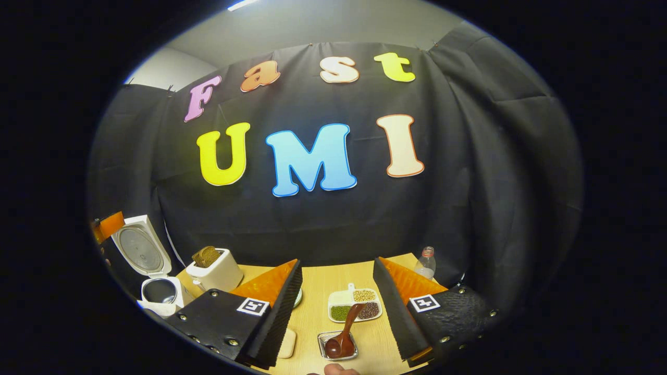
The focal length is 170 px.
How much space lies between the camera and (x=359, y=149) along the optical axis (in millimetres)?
617

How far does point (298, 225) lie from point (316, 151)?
331mm

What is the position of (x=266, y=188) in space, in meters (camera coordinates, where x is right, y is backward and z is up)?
(-0.273, -0.635, 0.007)

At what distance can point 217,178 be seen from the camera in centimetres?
62.6

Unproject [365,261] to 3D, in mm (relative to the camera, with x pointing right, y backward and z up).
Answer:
(130, -633, -335)

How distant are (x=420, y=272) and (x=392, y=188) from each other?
376 millimetres

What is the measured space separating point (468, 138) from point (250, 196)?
1.001 meters

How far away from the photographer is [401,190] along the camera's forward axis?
24.11 inches

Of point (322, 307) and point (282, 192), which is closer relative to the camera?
point (322, 307)

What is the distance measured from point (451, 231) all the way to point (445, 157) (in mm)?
364

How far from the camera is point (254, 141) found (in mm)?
623

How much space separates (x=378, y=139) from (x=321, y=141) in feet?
0.727

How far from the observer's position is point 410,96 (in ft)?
1.968

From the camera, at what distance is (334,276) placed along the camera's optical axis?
0.545 meters

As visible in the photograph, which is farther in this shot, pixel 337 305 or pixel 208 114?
pixel 208 114

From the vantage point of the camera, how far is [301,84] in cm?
61.2

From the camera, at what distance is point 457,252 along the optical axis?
0.565 metres

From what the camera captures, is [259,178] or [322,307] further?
[259,178]

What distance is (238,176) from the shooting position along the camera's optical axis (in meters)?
0.629

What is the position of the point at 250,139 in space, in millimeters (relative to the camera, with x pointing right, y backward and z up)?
(-357, -623, 245)

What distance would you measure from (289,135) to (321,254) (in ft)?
1.844
